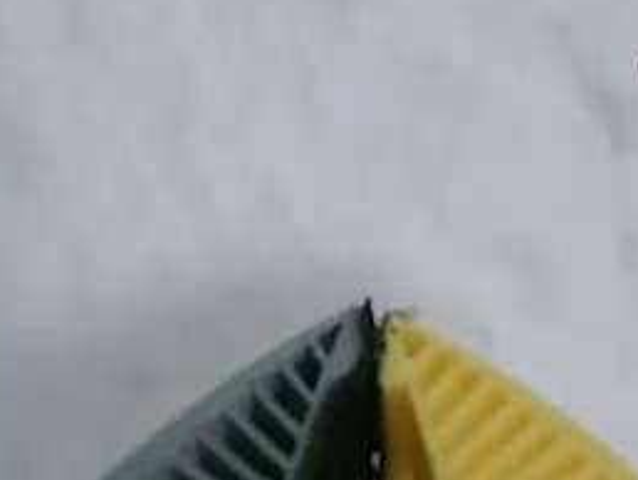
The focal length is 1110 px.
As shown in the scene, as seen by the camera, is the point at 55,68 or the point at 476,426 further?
the point at 55,68

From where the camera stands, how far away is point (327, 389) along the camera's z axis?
11.4 cm

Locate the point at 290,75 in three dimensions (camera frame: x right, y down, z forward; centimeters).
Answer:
(-0.4, -2.2, 14.8)

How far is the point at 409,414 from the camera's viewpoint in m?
0.116

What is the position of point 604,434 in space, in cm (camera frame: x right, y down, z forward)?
(3.5, 2.4, 13.7)

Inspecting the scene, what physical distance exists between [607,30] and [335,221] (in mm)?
43

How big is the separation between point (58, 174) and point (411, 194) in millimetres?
48

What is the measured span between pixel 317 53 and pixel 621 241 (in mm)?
47

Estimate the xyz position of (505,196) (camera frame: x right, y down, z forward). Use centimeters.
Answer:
(2.4, -0.5, 14.1)

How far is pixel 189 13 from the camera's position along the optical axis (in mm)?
151

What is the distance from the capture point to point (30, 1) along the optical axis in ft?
0.512

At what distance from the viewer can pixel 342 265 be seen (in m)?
0.145

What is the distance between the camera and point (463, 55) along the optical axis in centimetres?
14.3

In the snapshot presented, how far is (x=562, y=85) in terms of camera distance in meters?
0.140

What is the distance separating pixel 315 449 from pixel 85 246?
5.8 centimetres

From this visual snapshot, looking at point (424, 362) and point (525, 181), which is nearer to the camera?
point (424, 362)

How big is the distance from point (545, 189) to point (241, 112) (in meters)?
0.041

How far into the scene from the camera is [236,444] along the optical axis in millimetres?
110

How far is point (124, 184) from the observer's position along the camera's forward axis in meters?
0.152

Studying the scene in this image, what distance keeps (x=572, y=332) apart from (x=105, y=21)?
0.075m
